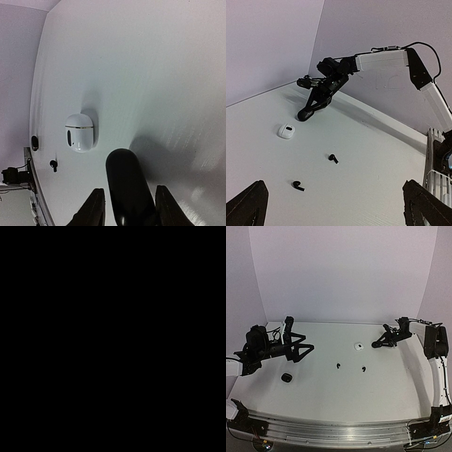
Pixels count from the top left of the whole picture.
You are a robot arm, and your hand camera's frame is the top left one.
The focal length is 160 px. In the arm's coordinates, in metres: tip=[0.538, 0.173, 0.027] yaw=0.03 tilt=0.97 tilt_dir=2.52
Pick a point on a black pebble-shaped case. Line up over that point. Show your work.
Black pebble-shaped case: at (127, 183)
Spot straight below the gripper: (127, 195)
Offset right in the picture ≈ 0.005 m
Offset up in the picture ≈ 0.011 m
Picture right, in the arm's axes = (cos(yaw), sin(yaw)) = (cos(0.03), sin(0.03)) = (1.000, 0.030)
Picture up, in the arm's axes = (-sin(yaw), cos(yaw)) = (-0.030, 1.000)
Move = offset right × picture right + offset up × picture up = 0.005 × (1.000, 0.030) + 0.011 × (-0.030, 1.000) = (0.005, 0.011) m
Goal = tip + move = (0.538, 0.173) + (0.005, 0.011) = (0.543, 0.184) m
Length of the move = √(0.005² + 0.011²) = 0.012 m
Already lined up (within 0.02 m)? 0.012 < 0.02, so yes
